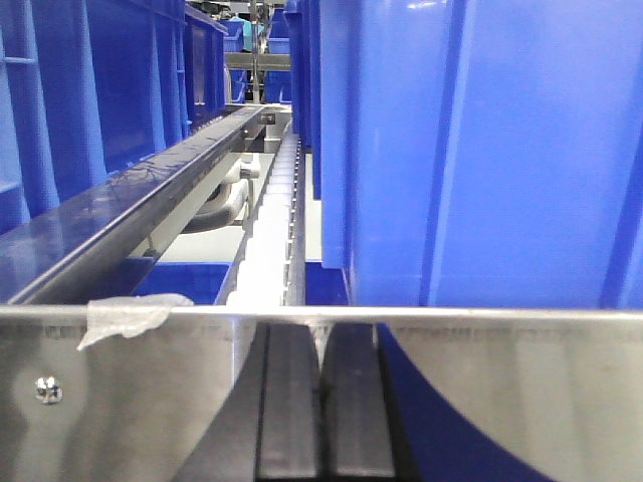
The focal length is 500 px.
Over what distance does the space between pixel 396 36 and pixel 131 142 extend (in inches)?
11.55

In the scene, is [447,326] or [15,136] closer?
[447,326]

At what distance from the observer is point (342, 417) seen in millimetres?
80

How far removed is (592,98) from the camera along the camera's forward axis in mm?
168

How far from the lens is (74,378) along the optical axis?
0.531 ft

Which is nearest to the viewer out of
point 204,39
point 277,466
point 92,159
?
point 277,466

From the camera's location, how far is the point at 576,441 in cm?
18.5

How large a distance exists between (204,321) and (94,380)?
3.9 centimetres

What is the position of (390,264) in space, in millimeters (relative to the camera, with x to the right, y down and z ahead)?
(27, 16, 196)

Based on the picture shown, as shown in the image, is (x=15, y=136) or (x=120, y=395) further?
(x=15, y=136)

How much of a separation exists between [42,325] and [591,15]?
0.201 metres

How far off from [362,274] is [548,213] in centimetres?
7.3

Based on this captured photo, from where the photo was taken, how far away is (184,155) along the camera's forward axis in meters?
0.429

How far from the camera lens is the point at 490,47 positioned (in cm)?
16.2

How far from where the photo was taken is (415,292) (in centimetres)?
19.9

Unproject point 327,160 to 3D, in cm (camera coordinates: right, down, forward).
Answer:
(0.2, -2.9, 22.2)

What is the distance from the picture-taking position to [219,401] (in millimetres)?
175

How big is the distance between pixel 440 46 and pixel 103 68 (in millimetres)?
256

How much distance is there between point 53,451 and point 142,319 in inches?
2.06

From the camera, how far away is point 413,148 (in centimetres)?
18.0

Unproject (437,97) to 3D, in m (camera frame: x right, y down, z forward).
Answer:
(0.040, -0.044, 0.173)

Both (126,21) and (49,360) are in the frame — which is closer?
(49,360)

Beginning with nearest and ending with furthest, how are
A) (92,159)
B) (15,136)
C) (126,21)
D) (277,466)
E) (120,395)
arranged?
(277,466)
(120,395)
(15,136)
(92,159)
(126,21)
